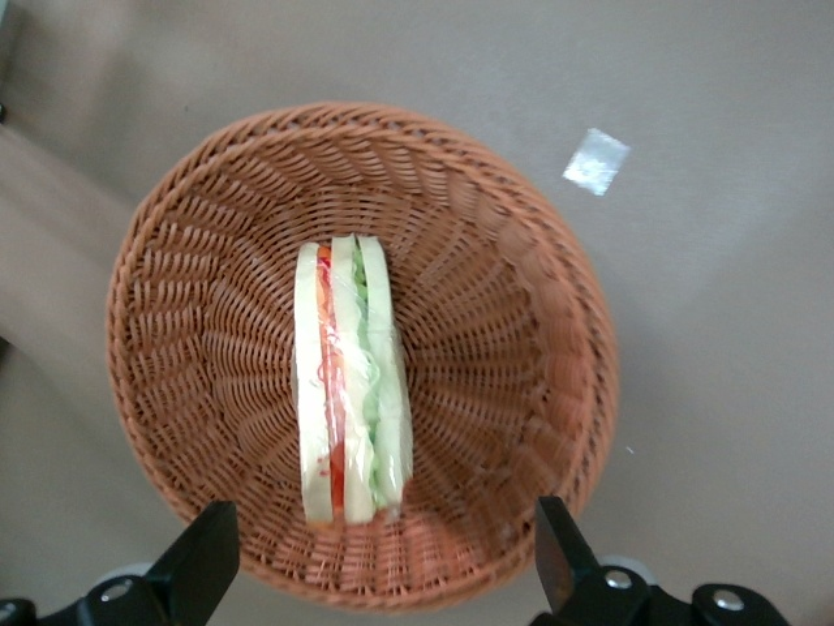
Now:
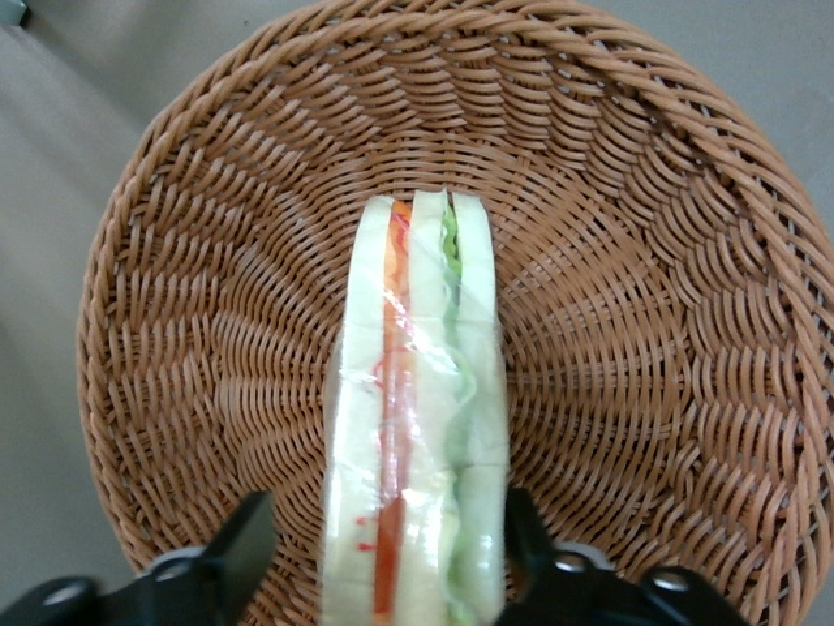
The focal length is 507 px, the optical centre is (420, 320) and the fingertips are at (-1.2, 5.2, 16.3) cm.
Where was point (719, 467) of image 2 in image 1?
[556, 395]
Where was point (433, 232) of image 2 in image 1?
[346, 269]
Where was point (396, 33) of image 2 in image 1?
[301, 138]
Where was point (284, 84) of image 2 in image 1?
[228, 173]
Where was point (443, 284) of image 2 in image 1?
[356, 308]
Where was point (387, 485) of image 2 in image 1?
[332, 438]
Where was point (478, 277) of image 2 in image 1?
[379, 298]
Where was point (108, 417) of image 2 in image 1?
[141, 420]
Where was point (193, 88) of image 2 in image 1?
[162, 184]
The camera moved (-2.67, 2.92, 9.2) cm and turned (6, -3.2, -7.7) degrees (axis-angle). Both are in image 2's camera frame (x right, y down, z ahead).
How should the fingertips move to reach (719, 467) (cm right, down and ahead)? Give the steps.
Match in image 1: (556, 395)
Lens distortion: small
With the camera's turn undone = (556, 395) rotated by (-6, 3.2, 7.7) degrees = (575, 472)
Parallax in x = 575 − 719 = -144 px
Pixels from centre = 575 − 420 = 155 px
Depth = (focal length × move right − pixels from centre × move ahead) ÷ parallax = (507 × (-2.67) − 155 × 9.2) ÷ (-144) = (-1353.69 − 1426) ÷ (-144) = -2779.69 ÷ (-144) = 19.3 cm
Right of the camera = (x − centre x) × depth ÷ focal length = (719 − 420) × 19.3 ÷ 507 = 11.4 cm
Down from the camera = (y − centre y) × depth ÷ focal length = (467 − 320) × 19.3 ÷ 507 = 5.6 cm
Offset = (right, down, depth) − fingertips = (11.4, 5.6, 19.3) − (-1.2, 5.2, 16.3) = (12.6, 0.4, 3.0) cm
Between the fingers? no
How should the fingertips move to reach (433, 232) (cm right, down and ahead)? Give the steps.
Match in image 1: (346, 269)
Lens distortion: small
With the camera's turn undone = (346, 269) rotated by (-6, 3.2, 7.7) degrees = (379, 315)
Parallax in y = 315 − 232 = 83 px
Pixels from centre = 315 − 320 = -5 px
Depth = (focal length × move down − pixels from centre × move ahead) ÷ parallax = (507 × 2.92 − (-5) × 9.2) ÷ 83 = (1480.44 − (-46)) ÷ 83 = 1526.44 ÷ 83 = 18.4 cm
Right of the camera = (x − centre x) × depth ÷ focal length = (433 − 420) × 18.4 ÷ 507 = 0.5 cm
Down from the camera = (y − centre y) × depth ÷ focal length = (232 − 320) × 18.4 ÷ 507 = -3.2 cm
Offset = (right, down, depth) − fingertips = (0.5, -3.2, 18.4) − (-1.2, 5.2, 16.3) = (1.7, -8.4, 2.1) cm
Between the fingers? no
